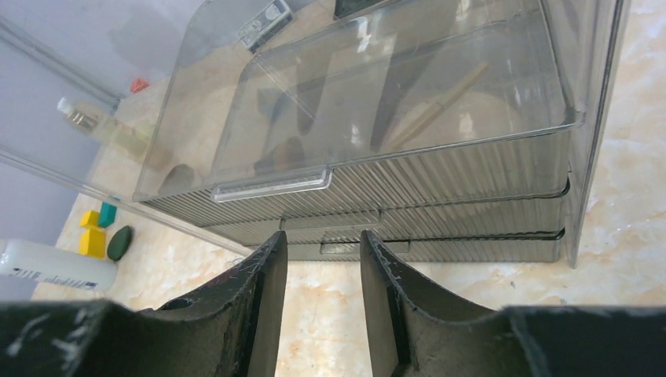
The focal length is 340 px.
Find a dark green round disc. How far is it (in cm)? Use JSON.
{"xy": [121, 239], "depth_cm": 50.5}
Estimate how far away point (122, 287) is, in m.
0.467
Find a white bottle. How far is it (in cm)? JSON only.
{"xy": [33, 261], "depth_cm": 40.7}
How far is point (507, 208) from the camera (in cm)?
16.0
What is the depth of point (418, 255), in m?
0.243
